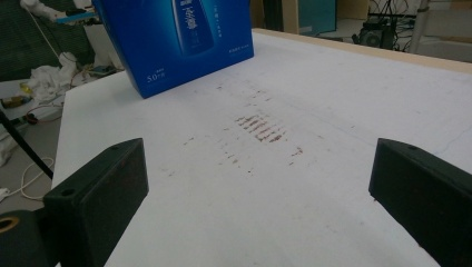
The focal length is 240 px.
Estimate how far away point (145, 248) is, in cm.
18.8
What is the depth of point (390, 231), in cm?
16.5
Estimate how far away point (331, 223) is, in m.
0.18
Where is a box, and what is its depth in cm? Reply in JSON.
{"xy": [179, 38], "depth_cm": 41.7}
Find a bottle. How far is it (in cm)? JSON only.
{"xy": [192, 25], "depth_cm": 41.8}
